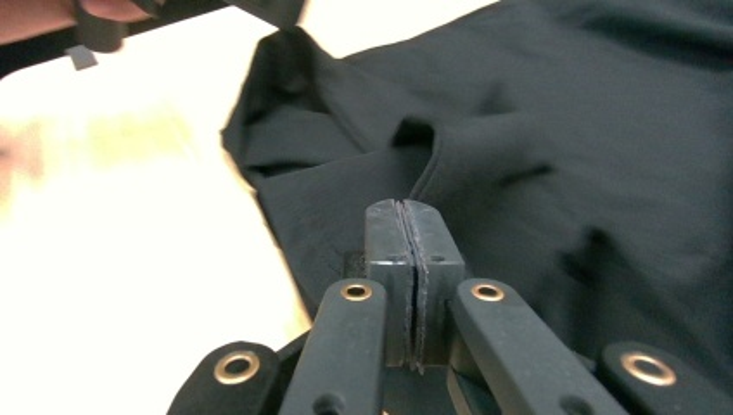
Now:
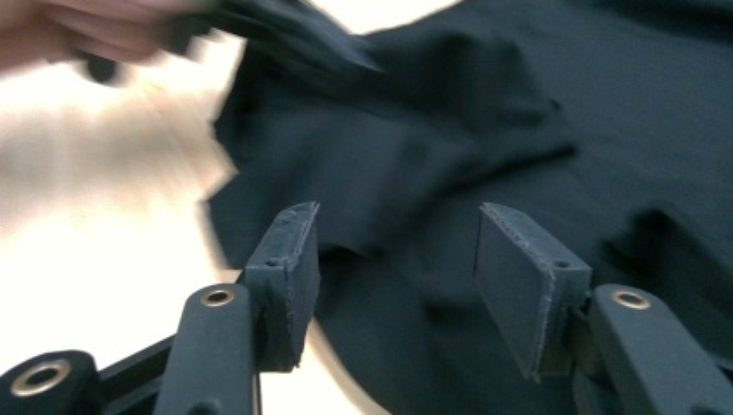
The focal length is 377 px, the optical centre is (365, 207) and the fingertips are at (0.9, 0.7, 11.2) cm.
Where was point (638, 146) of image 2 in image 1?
[608, 163]
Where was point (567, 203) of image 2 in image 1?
[538, 215]
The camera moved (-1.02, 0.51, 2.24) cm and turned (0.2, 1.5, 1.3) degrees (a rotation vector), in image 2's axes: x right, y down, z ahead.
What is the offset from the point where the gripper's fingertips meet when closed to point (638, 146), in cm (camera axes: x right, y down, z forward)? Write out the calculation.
Same point in image 1: (608, 163)
Lens distortion: small
Without the rotation = (608, 163) rotated by (-0.2, -1.5, -1.3) degrees = (593, 160)
Disparity in x = 593 − 638 = -45 px
Pixels from centre = 593 − 365 = 228 px
Depth = (focal length × move right − pixels from centre × move ahead) ÷ disparity = (377 × (-1.02) − 228 × 2.24) ÷ (-45) = (-384.54 − 510.72) ÷ (-45) = -895.26 ÷ (-45) = 19.9 cm
Right of the camera ≈ 14.6 cm
Down from the camera ≈ -3.3 cm
From the fingertips = (right, down, depth) − fingertips = (14.6, -3.3, 19.9) − (0.9, 0.7, 11.2) = (13.7, -4.0, 8.7) cm
Would the fingertips close on that exact spot? no
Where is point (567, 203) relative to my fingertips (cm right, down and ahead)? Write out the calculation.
Same point in image 1: (538, 215)
Lens distortion: small
Without the rotation = (538, 215) rotated by (-0.2, -1.5, -1.3) degrees = (526, 212)
Disparity in x = 526 − 567 = -41 px
Pixels from centre = 526 − 365 = 161 px
Depth = (focal length × move right − pixels from centre × move ahead) ÷ disparity = (377 × (-1.02) − 161 × 2.24) ÷ (-41) = (-384.54 − 360.64) ÷ (-41) = -745.18 ÷ (-41) = 18.2 cm
Right of the camera = (x − centre x) × depth ÷ focal length = (567 − 365) × 18.2 ÷ 377 = 9.8 cm
Down from the camera = (y − centre y) × depth ÷ focal length = (203 − 207) × 18.2 ÷ 377 = -0.2 cm
From the fingertips = (right, down, depth) − fingertips = (9.8, -0.2, 18.2) − (0.9, 0.7, 11.2) = (8.9, -0.9, 7.0) cm
Would the fingertips close on that exact spot? no
